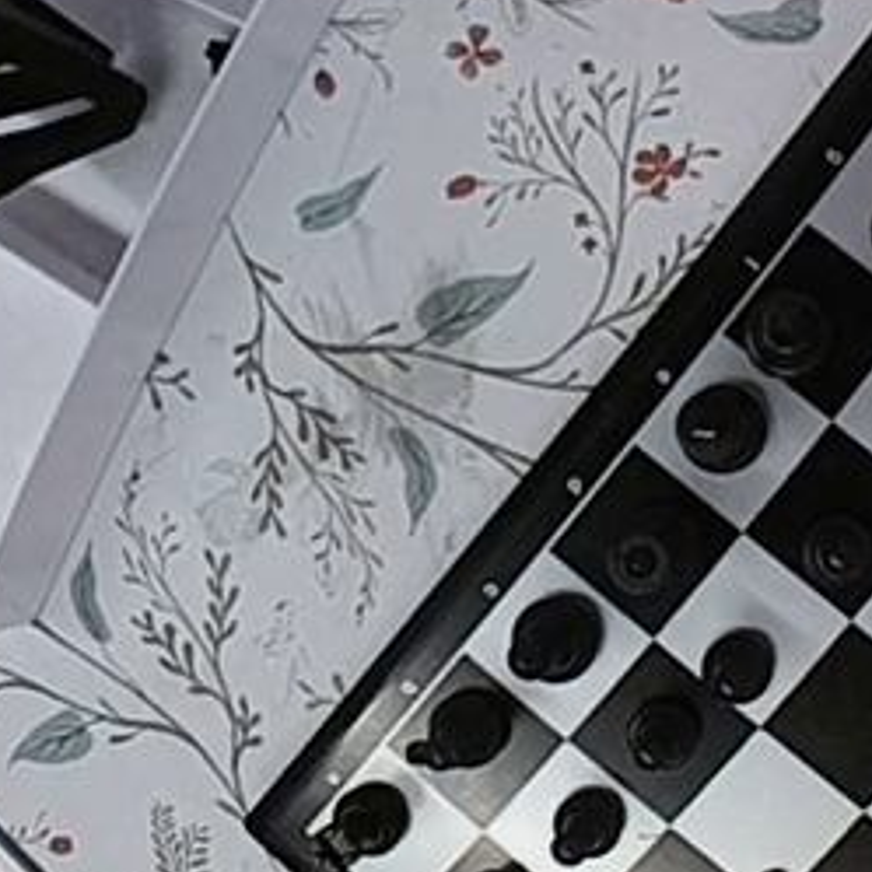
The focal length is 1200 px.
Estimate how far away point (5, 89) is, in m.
0.271
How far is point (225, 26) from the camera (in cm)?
32.1
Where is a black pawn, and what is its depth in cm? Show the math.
Pixel: (726, 418)
Opposite edges: (677, 428), (768, 428)
Size in pixels = 768 - 677 = 91 px
Actual size ~ 2.0 cm
Distance = focal length * actual size / size in pixels = 1200 * 2.0 / 91 = 26.4 cm
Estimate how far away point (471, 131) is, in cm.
30.2
